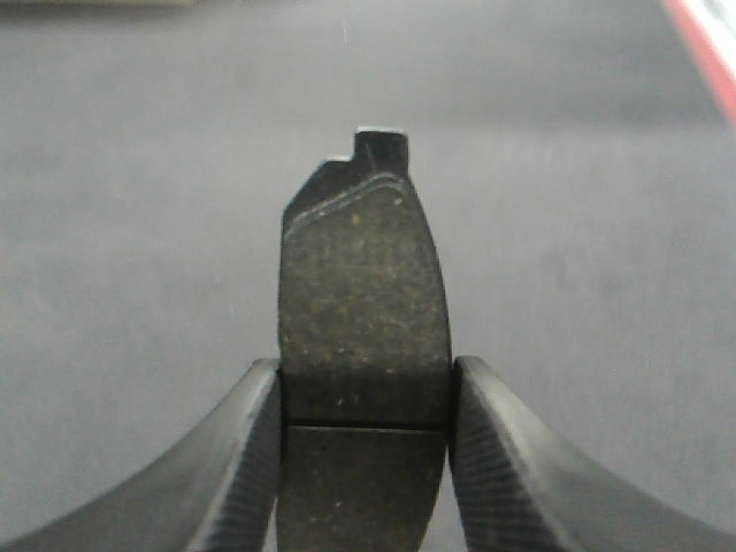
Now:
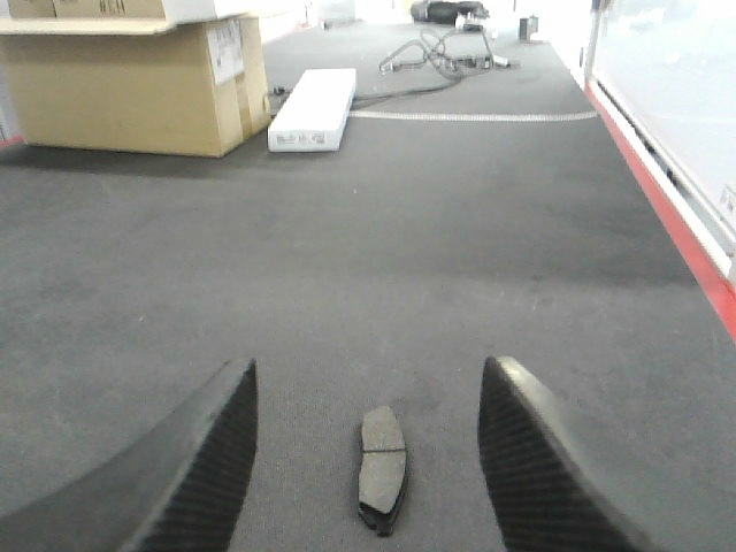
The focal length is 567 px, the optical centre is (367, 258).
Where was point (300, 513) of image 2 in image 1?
hidden
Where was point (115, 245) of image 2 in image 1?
[81, 109]
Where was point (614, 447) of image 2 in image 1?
on the gripper
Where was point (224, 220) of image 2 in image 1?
[199, 74]
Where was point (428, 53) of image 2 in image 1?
out of view
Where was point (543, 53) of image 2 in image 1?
out of view
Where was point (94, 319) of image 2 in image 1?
[67, 192]
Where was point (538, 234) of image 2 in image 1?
[552, 74]
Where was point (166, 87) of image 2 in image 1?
out of view
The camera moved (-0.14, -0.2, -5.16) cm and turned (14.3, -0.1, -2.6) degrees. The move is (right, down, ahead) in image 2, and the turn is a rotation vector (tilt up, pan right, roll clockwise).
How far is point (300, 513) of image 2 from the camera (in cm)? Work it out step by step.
In image 1: hidden, so can't triangulate
Estimated depth: about 40.5 cm
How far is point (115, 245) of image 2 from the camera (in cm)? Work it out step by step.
In image 1: (81, 109)
Lens distortion: small
With the camera's turn undone = (81, 109) rotated by (-14.3, 0.1, 2.6) degrees = (96, 242)
Parallax in x = 96 - 115 = -19 px
Pixels from centre = 96 - 367 = -271 px
Depth = (focal length * move right - pixels from centre * move ahead) / parallax = (567 * (-0.14) - (-271) * (-5.16)) / (-19) = (-79.38 - 1398.36) / (-19) = -1477.74 / (-19) = 77.8 cm
